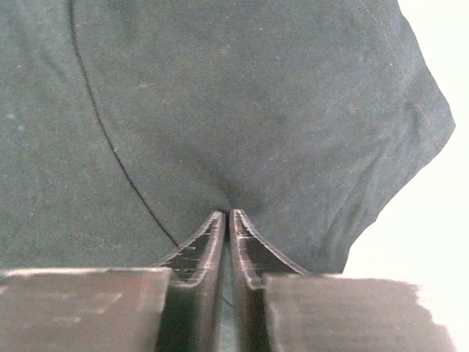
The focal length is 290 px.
Operator: Give me the range from the camera to the spot at column 284, row 191.
A: 7.6cm B: 33.8cm C: 16.1cm
Robot: C: 16.1cm
Operator: Can you estimate how far the spot at column 175, row 139 is from the spot at column 21, row 249?
A: 15.7cm B: 8.0cm
Robot: B: 8.0cm
Operator: What's the distance to the black t-shirt at pixel column 242, row 110 from the camera position?
A: 8.7cm B: 32.0cm C: 20.7cm D: 13.4cm
Robot: D: 13.4cm
Operator: Depth check: which is nearer the camera, the spot at column 422, row 29 or the spot at column 190, row 74?
A: the spot at column 190, row 74 B: the spot at column 422, row 29
Robot: A: the spot at column 190, row 74
